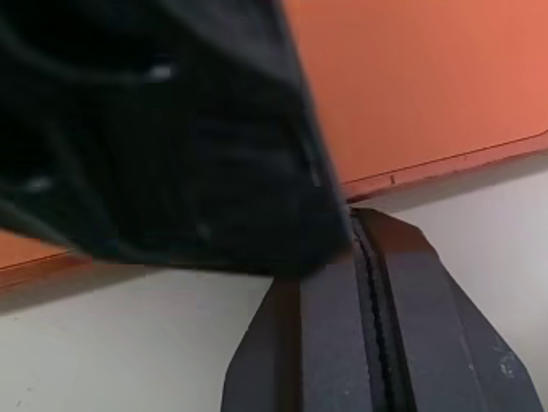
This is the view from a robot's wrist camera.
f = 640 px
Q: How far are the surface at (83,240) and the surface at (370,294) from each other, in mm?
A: 32 millimetres or so.
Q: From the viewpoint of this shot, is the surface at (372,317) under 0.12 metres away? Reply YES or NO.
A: YES
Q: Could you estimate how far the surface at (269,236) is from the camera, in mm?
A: 70 millimetres or so.
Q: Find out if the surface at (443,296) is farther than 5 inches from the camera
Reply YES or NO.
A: NO
